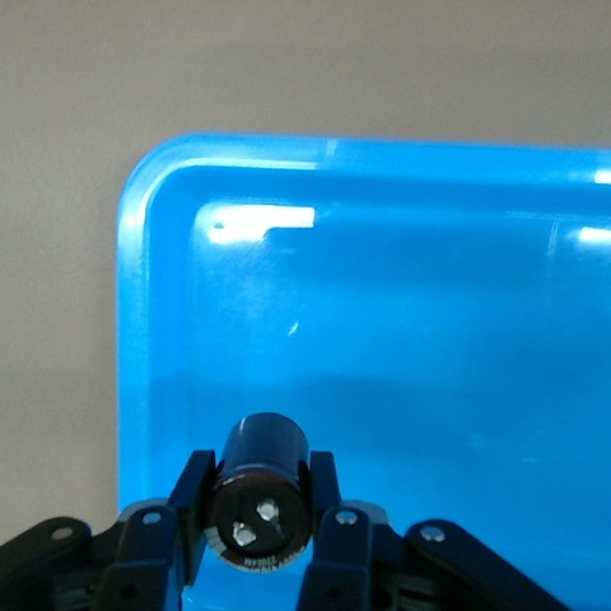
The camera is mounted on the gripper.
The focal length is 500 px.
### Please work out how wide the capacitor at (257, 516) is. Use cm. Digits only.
2.5

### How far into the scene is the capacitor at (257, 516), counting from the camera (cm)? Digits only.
13.1

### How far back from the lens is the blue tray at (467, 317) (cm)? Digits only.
22.8

